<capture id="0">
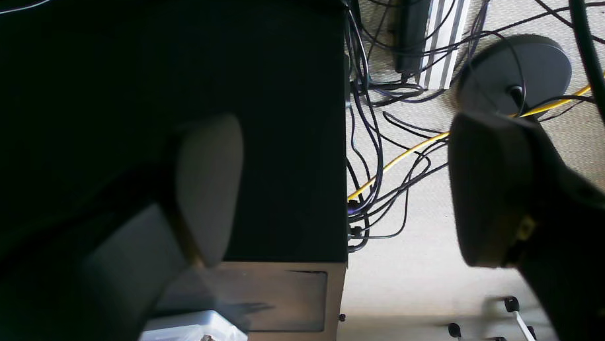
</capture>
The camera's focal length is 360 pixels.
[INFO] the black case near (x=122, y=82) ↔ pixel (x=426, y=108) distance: 0.559 m
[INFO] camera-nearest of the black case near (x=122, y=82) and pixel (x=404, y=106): the black case near (x=122, y=82)
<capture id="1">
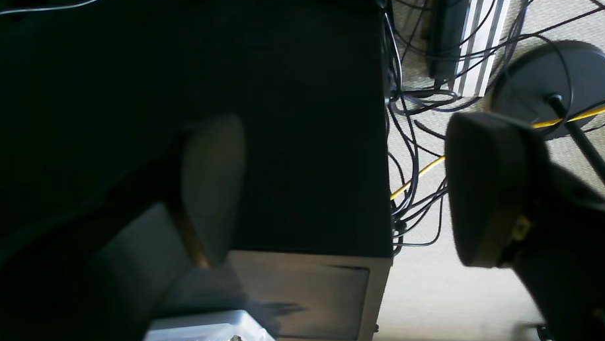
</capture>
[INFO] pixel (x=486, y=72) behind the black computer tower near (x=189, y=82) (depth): 0.193 m
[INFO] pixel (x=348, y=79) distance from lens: 0.381 m
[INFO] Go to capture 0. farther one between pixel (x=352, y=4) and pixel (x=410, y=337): pixel (x=410, y=337)
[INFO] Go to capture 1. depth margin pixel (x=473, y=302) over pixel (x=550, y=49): 0.668 m
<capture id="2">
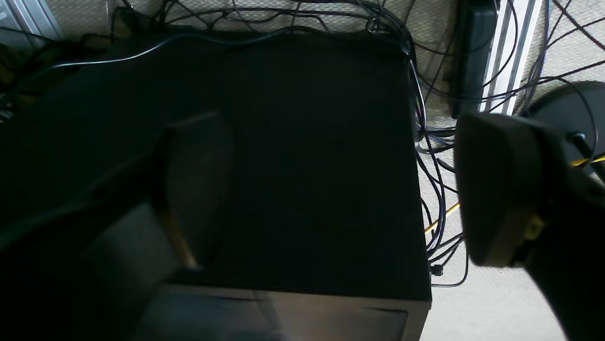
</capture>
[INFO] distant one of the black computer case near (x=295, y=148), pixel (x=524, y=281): pixel (x=524, y=281)
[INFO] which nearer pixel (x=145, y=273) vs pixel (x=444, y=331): pixel (x=145, y=273)
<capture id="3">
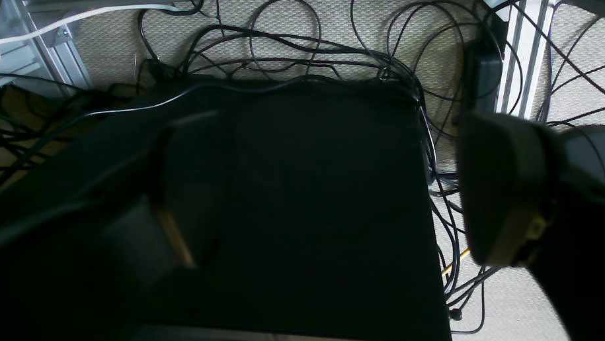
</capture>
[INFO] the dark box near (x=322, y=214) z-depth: 0.363 m
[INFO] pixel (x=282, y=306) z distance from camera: 0.285 m
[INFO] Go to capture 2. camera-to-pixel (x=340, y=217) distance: 0.307 m
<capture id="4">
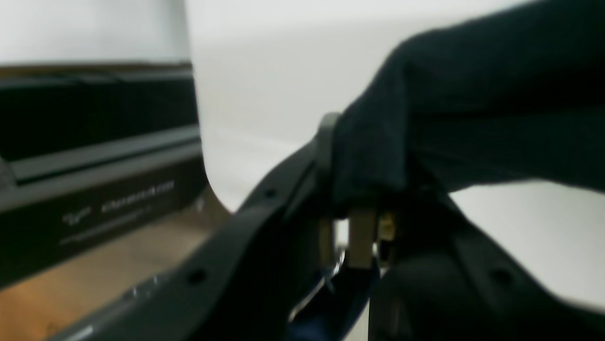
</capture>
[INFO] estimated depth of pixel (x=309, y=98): 0.260 m
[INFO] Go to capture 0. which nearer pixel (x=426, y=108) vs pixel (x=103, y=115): pixel (x=103, y=115)
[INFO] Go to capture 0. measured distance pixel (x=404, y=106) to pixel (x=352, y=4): 0.261 m
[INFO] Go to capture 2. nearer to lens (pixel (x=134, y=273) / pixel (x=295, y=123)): pixel (x=134, y=273)
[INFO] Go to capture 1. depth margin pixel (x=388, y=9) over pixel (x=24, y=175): 0.236 m
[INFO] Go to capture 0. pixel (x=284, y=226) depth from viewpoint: 0.289 m
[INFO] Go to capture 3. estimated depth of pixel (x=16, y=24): 0.668 m
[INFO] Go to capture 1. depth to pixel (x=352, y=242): 0.250 m
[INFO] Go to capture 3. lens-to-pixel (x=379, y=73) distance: 0.622 m
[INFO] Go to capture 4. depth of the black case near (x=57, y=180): 0.869 m
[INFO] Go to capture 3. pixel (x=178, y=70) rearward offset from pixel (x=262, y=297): 0.419 m
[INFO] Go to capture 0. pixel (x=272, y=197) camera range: 0.308 m
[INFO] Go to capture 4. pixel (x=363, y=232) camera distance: 0.096 m
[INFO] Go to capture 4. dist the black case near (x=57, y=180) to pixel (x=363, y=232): 0.947 m
